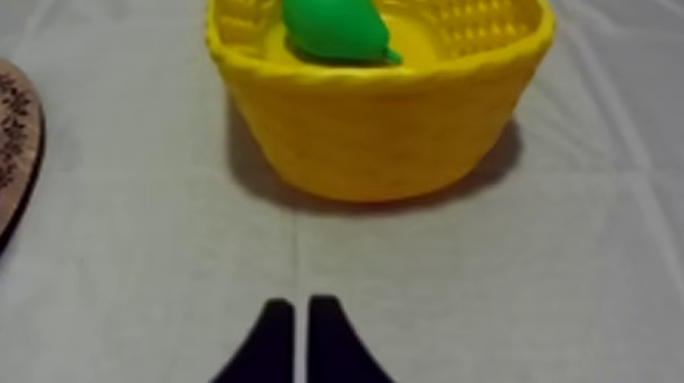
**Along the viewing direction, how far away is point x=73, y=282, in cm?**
Roughly 30.0 cm from the viewpoint.

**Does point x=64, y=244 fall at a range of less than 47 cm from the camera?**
yes

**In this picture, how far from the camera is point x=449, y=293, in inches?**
Looks like 11.9 in.

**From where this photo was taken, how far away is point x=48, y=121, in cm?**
38.2 cm or so.

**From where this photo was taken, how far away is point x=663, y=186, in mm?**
I'd say 354 mm.

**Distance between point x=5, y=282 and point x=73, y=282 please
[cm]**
Around 4.4 cm.

